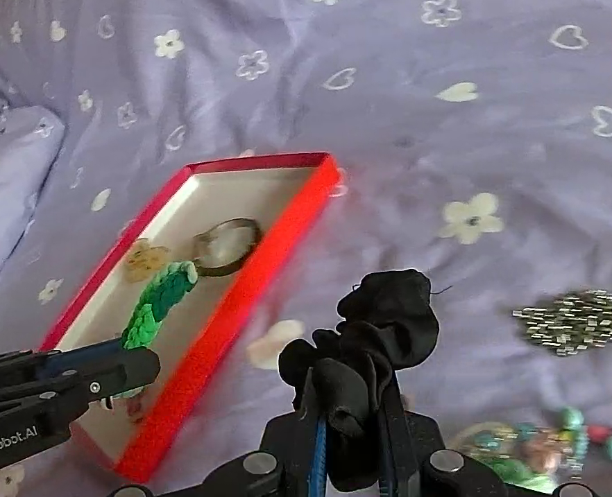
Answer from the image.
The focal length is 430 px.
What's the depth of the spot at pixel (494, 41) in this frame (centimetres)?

36.8 centimetres

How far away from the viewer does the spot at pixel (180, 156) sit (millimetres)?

528 millimetres

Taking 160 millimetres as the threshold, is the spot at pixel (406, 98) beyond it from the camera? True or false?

true

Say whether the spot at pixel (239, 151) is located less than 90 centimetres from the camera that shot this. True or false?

true

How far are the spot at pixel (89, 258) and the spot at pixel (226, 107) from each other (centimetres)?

25.4 centimetres

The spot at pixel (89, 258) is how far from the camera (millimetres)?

476 millimetres

